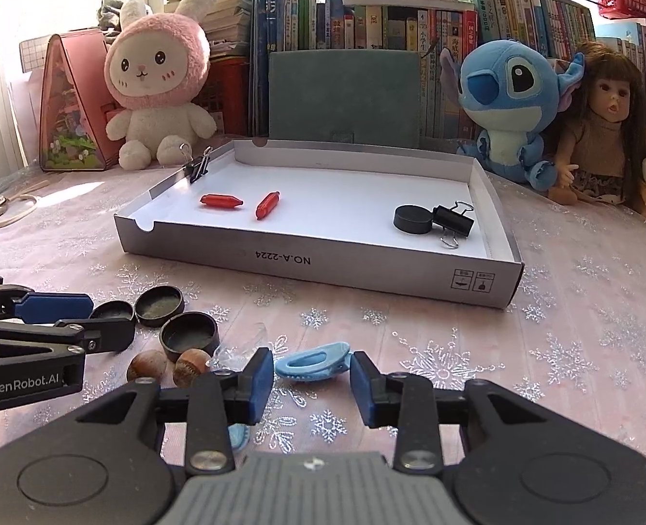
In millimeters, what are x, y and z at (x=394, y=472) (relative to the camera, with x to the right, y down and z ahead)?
(12, 35, 53)

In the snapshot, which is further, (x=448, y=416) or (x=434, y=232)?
(x=434, y=232)

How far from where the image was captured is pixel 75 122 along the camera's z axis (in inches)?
18.11

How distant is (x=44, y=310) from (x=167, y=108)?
388 mm

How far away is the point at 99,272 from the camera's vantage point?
249mm

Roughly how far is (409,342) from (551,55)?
56.9 cm

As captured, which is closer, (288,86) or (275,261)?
(275,261)

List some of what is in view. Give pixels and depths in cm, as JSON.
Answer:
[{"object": "binder clip", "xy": [455, 223], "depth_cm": 28.1}, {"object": "pale blue hair clip", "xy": [315, 361], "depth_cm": 17.0}, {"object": "shallow white box tray", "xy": [320, 262], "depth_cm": 22.7}, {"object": "black cap", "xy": [413, 219], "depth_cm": 28.9}, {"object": "doll", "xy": [605, 126], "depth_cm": 34.5}]

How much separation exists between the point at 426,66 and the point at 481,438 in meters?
0.562

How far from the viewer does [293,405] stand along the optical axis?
16.1 centimetres

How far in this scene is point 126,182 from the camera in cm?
41.1

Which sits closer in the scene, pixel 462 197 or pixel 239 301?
pixel 239 301

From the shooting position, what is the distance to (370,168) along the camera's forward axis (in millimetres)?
411

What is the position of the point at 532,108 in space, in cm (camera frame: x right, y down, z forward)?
(24.5, -18.1, 34.2)

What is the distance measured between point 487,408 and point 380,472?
0.114 ft

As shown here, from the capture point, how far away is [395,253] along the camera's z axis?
0.211 m

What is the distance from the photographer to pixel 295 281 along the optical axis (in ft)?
0.789

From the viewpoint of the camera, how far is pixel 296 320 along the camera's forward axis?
0.211 m
